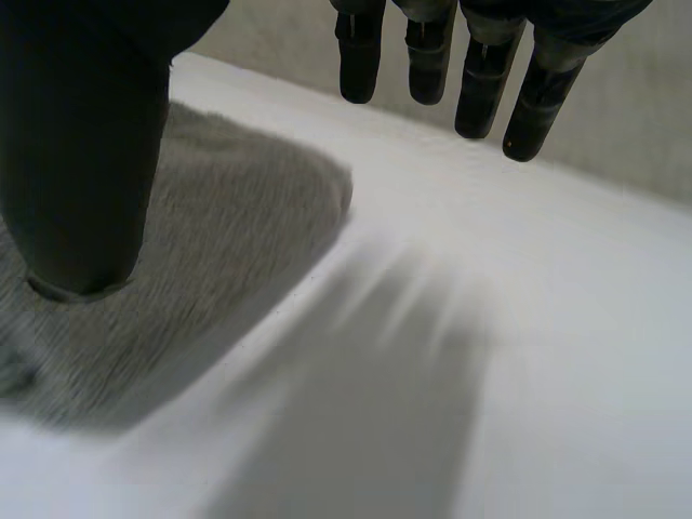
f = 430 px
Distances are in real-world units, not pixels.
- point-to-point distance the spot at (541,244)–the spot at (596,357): 5.3 in.
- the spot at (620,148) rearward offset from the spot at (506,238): 9.5 in.
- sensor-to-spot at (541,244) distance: 14.0 in.
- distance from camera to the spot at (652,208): 21.8 in.
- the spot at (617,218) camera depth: 18.5 in.
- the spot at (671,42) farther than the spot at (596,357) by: 11.3 in.
